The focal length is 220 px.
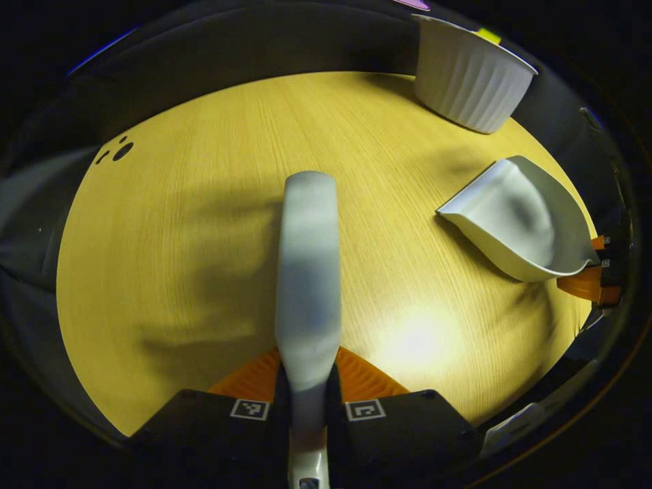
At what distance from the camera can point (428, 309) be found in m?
0.162

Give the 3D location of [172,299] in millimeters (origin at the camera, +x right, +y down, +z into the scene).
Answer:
(-135, 55, 151)

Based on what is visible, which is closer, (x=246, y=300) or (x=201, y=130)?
(x=246, y=300)

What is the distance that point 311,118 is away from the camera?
244 millimetres

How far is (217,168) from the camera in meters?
0.201

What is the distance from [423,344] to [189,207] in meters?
0.261

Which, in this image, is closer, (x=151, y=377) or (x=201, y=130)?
(x=151, y=377)

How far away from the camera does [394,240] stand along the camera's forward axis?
18.0 cm

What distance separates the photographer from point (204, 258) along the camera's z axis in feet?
0.546

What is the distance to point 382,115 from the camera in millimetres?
259

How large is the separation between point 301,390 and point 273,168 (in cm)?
21.4

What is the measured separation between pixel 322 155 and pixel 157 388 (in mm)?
325

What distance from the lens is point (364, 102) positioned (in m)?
0.274

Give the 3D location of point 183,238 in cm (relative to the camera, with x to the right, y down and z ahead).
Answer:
(-13.3, -0.7, 17.2)

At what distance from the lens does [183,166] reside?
202mm

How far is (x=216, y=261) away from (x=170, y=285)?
0.056 meters
